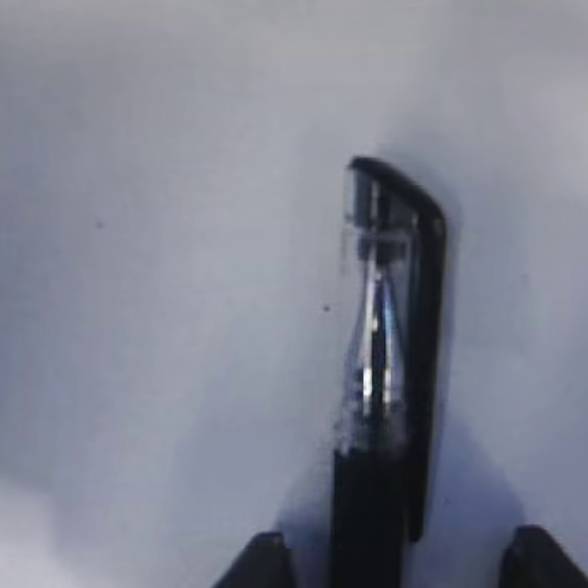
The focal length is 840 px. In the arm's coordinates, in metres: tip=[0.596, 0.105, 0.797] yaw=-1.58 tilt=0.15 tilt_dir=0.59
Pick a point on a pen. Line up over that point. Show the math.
Pen: at (393, 230)
Where the gripper would land: (390, 556)
Error right in the image: about 0.001 m
Error up in the image: about 0.046 m
Image right, in the arm's axes = (cos(yaw), sin(yaw)) = (cos(-1.58), sin(-1.58)) = (-0.009, -1.000)
Image up, in the arm's axes = (-sin(yaw), cos(yaw)) = (1.000, -0.009)
Move = error right * image right + error up * image up = 0.001 * (-0.009, -1.000) + 0.046 * (1.000, -0.009) = (0.046, -0.001) m
New position = tip + move = (0.596, 0.105) + (0.046, -0.001) = (0.642, 0.104) m
Distance to move = sqrt(0.046^2 + (-0.001)^2) = 0.046 m
Already lined up (within 0.02 m)? 0.046 >= 0.02, so no
